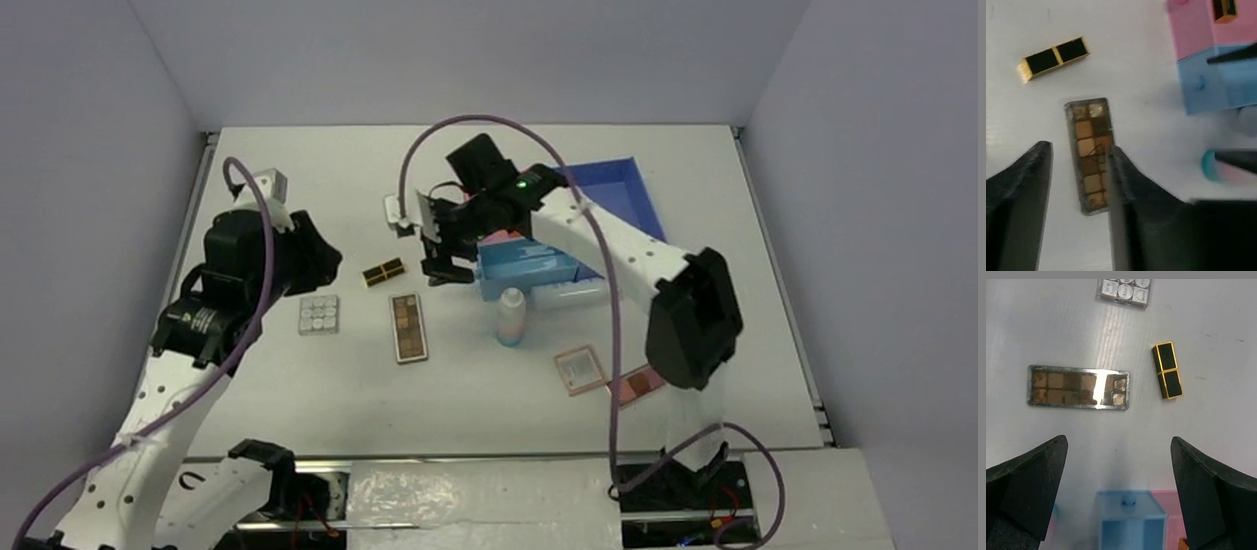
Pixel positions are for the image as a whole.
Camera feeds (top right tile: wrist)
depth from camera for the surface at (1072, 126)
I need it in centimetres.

37.5

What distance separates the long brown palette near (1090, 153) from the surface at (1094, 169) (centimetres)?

1.9

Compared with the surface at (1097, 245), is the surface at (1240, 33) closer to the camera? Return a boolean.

false

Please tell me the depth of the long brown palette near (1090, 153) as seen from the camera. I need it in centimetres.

38.4

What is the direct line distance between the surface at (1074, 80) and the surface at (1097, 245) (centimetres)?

19.2

